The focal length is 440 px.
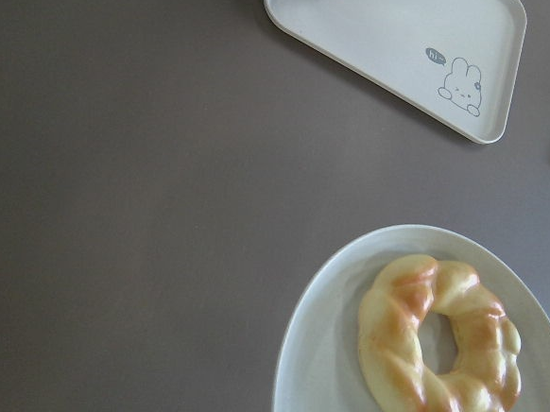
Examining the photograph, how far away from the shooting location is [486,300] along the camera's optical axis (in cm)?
18.9

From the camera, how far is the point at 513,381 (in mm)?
184

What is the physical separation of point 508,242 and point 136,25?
439mm

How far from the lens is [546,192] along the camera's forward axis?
0.514 metres

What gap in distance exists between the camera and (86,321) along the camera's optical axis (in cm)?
33.1

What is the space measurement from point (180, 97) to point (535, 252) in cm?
41.8

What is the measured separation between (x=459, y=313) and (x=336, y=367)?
2.33 inches

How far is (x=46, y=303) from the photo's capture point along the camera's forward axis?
325 millimetres

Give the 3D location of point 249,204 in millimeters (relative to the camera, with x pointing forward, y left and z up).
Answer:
(390, 22, 1)

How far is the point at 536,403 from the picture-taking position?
0.650ft

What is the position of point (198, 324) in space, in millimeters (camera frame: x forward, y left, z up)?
(357, 61, -96)

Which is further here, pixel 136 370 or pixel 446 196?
pixel 446 196

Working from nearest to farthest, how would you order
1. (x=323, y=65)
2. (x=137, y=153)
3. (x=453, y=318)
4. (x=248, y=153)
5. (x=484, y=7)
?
(x=453, y=318), (x=137, y=153), (x=248, y=153), (x=323, y=65), (x=484, y=7)

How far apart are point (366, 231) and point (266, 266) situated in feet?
0.352

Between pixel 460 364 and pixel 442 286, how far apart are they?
3.5 centimetres

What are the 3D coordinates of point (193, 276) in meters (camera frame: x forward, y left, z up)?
(0.363, 0.067, -0.058)

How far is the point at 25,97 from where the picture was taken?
0.346 meters

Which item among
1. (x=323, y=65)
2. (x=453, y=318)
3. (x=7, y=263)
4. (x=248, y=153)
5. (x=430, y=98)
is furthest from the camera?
(x=430, y=98)

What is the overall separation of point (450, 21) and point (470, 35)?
0.031 m

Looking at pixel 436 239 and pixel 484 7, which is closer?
pixel 436 239

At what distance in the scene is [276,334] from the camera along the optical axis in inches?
14.84

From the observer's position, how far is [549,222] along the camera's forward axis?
507mm

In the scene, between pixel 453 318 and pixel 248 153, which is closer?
pixel 453 318
